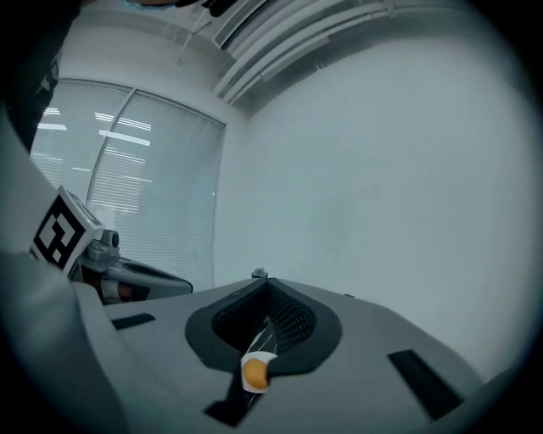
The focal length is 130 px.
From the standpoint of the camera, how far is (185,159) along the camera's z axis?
1.044 metres

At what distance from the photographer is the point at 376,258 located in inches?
20.50

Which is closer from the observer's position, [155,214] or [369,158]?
[369,158]

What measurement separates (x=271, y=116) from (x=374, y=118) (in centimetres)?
107.3

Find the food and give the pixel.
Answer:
(253,374)

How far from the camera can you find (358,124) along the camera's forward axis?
2.031 ft

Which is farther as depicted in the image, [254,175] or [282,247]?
[254,175]

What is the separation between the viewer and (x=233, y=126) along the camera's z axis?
1429mm

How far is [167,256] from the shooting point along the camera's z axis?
0.876 m

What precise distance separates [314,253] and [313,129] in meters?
0.909

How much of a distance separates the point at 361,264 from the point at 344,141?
74.4cm

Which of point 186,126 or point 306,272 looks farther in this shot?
point 186,126

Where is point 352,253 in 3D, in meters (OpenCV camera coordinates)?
(0.437, 0.201, 0.607)

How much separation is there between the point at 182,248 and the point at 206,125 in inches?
53.29

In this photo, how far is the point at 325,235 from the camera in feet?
2.385

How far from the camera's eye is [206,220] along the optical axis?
1167 millimetres

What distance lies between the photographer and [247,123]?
1570 millimetres

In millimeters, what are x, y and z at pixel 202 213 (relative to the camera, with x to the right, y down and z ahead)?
(-662, -25, 1141)
